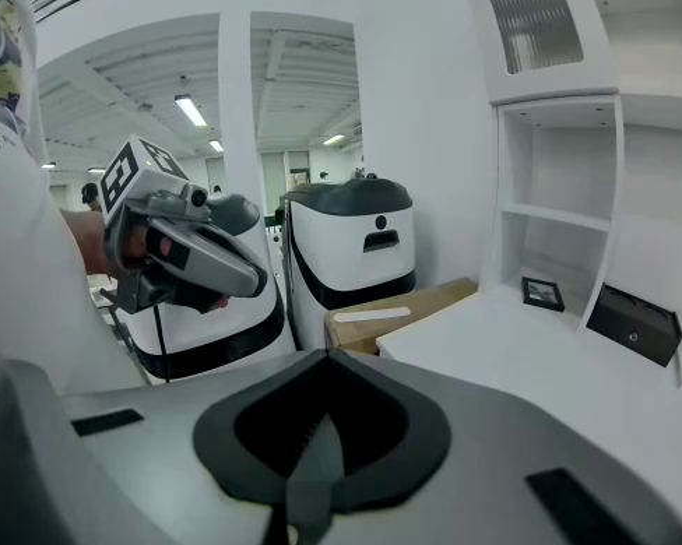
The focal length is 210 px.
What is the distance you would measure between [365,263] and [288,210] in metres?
0.406

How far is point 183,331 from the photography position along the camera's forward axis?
0.510 metres

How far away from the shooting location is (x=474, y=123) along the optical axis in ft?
2.008

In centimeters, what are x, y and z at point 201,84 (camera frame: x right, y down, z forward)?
(-167.5, -223.8, 167.2)

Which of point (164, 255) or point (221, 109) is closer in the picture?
point (164, 255)

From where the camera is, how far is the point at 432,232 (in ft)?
3.239

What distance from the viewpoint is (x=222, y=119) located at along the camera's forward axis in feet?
3.174

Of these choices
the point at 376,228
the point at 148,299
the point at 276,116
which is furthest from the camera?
the point at 276,116

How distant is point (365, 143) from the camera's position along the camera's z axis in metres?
1.326

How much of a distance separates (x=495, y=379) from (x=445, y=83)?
1042mm

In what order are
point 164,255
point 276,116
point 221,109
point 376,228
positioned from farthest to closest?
point 276,116 → point 221,109 → point 376,228 → point 164,255

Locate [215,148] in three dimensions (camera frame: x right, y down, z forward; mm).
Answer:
(-2478, -2417, 3373)

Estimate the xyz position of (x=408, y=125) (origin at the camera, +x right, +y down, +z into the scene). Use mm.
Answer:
(359, -750, 916)

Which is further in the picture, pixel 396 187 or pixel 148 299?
pixel 396 187

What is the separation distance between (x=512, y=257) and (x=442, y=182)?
474mm

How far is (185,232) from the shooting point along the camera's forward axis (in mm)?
137

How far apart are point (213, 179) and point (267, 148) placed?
4.204 ft

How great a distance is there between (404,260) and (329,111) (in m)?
3.841

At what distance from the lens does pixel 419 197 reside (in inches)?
39.64

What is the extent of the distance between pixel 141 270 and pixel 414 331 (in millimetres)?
471

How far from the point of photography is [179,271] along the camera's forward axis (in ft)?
0.446

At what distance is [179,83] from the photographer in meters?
1.484

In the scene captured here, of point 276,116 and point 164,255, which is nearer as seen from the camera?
point 164,255
